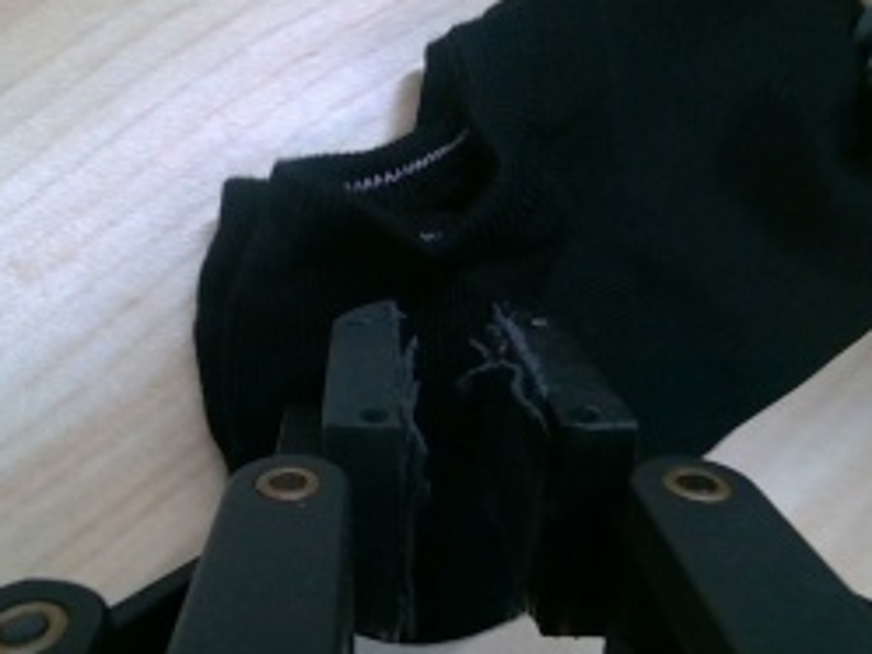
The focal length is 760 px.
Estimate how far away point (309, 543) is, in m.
0.064
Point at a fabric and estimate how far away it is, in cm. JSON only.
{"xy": [653, 180], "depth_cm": 12.9}
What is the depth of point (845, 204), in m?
0.139
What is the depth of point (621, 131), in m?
0.127
